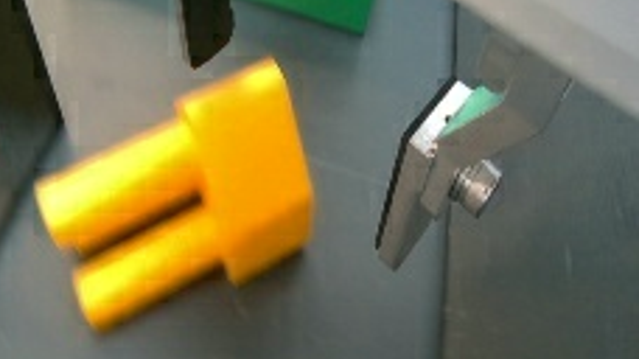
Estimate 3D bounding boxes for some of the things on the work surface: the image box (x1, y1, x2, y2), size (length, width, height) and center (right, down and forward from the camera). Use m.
- yellow plastic plug: [36, 59, 314, 331], [0.101, 0.040, 0.062], [-0.056, 0.013, 0.177] m

